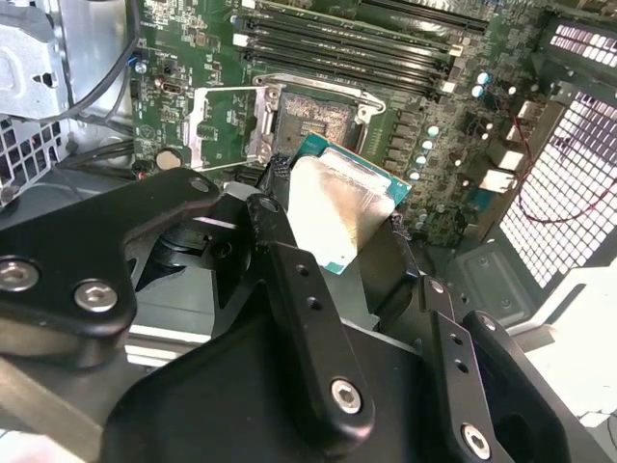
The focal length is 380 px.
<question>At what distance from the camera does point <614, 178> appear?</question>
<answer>8.3 in</answer>
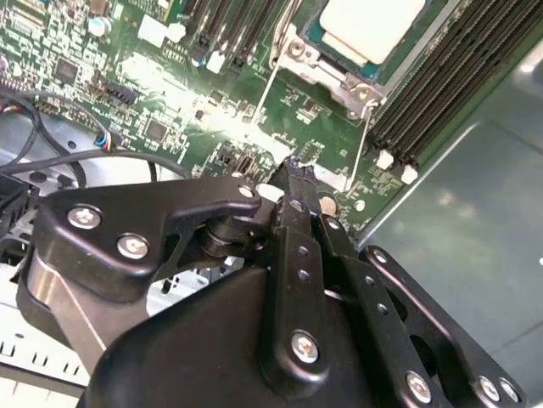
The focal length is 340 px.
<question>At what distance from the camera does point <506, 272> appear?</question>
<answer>5.8 in</answer>
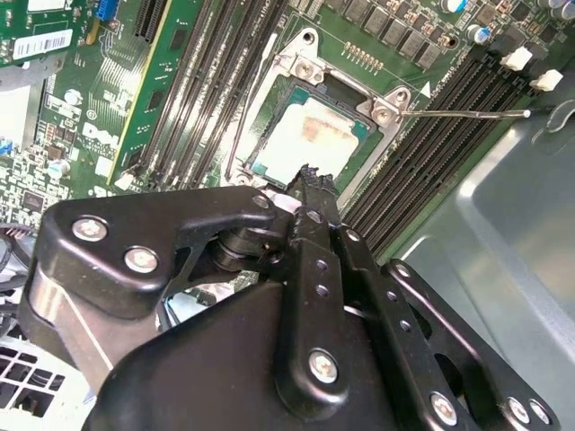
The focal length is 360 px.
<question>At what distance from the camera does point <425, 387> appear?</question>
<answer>2.7 in</answer>
